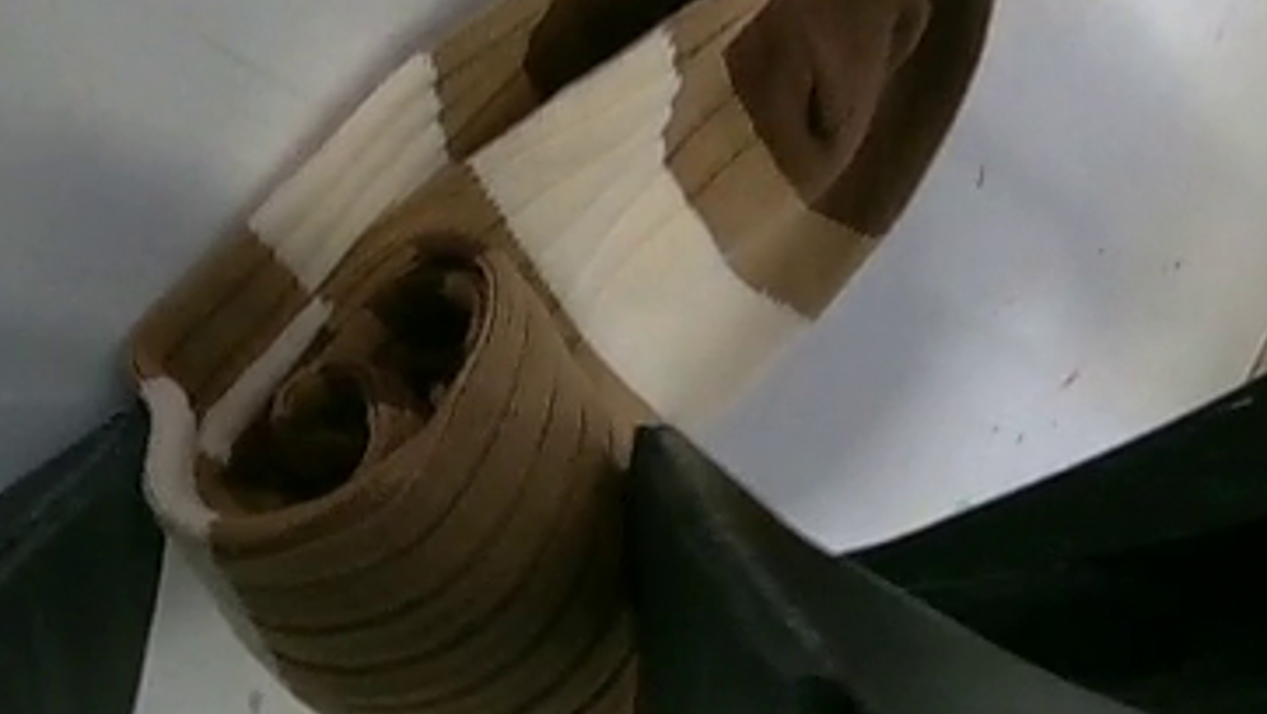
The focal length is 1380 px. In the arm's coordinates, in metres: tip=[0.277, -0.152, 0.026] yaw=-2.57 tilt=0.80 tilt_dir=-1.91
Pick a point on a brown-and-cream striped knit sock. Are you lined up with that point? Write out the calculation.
Brown-and-cream striped knit sock: at (596, 204)
Where the gripper would land if lowered vertically: (392, 448)
Error right in the image: about 0.031 m
Error up in the image: about 0.020 m
Image right, in the arm's axes = (cos(yaw), sin(yaw)) = (cos(-2.57), sin(-2.57)) = (-0.841, -0.541)
Image up, in the arm's axes = (-sin(yaw), cos(yaw)) = (0.541, -0.841)
Move = error right * image right + error up * image up = 0.031 * (-0.841, -0.541) + 0.020 * (0.541, -0.841) = (-0.015, -0.034) m
Target = tip + move = (0.277, -0.152) + (-0.015, -0.034) = (0.262, -0.186) m
Length of the move = sqrt((-0.015)^2 + (-0.034)^2) = 0.037 m
Lined up (within 0.02 m)? 0.037 >= 0.02, so no
